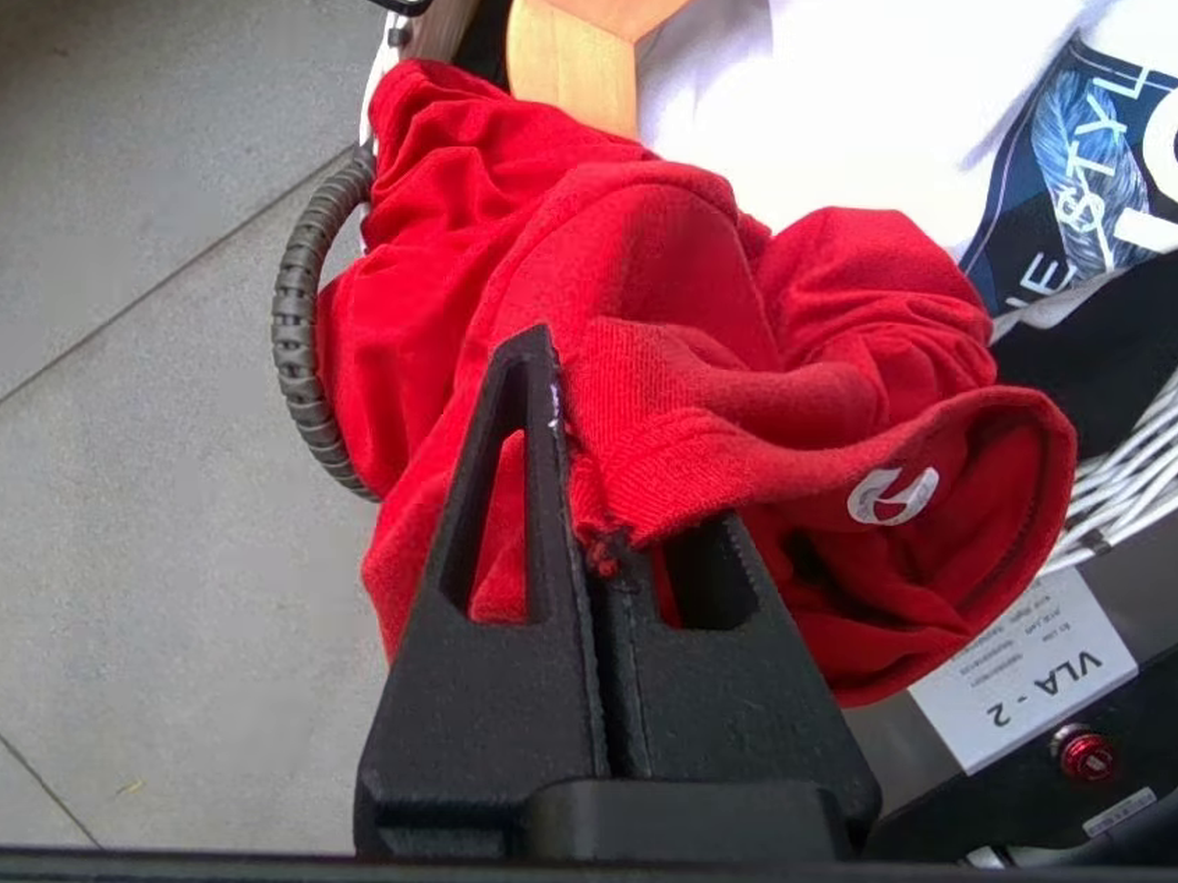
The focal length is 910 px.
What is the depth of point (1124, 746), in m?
0.46
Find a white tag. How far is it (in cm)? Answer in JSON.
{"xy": [1049, 661], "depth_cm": 43.9}
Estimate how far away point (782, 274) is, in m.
0.28
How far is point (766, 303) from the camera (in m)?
0.28
